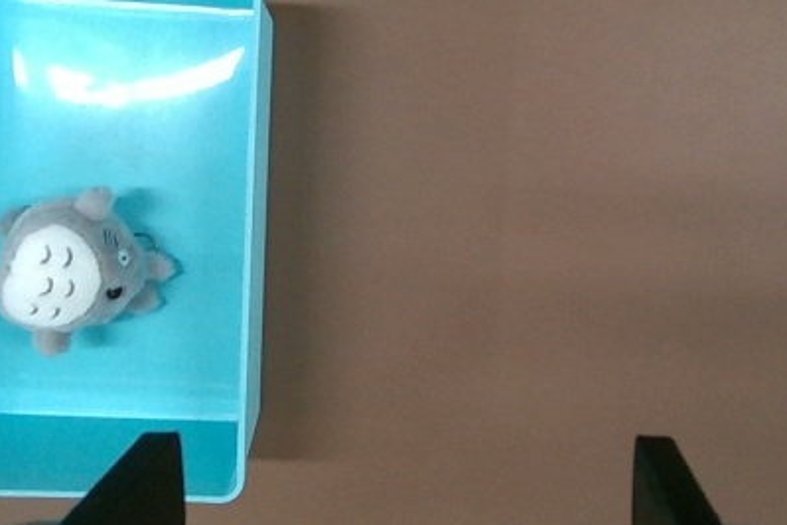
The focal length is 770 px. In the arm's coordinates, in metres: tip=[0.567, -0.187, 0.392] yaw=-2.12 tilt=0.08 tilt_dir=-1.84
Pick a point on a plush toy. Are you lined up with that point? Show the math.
Plush toy: pixel (70, 271)
Going straight down, the gripper lands at: (401, 240)
Gap right in the image ~ -0.208 m
Gap up in the image ~ -0.004 m
Image right, in the arm's axes = (cos(yaw), sin(yaw)) = (cos(-2.12), sin(-2.12)) = (-0.522, -0.853)
Image up, in the arm's axes = (-sin(yaw), cos(yaw)) = (0.853, -0.522)
Move = gap right * image right + gap up * image up = -0.208 * (-0.522, -0.853) + (-0.004) * (0.853, -0.522) = (0.105, 0.180) m
New position = tip + move = (0.567, -0.187) + (0.105, 0.180) = (0.672, -0.007) m
Distance to move = sqrt(0.105**2 + 0.180**2) = 0.208 m
Lined up (within 0.02 m)? 0.208 >= 0.02, so no
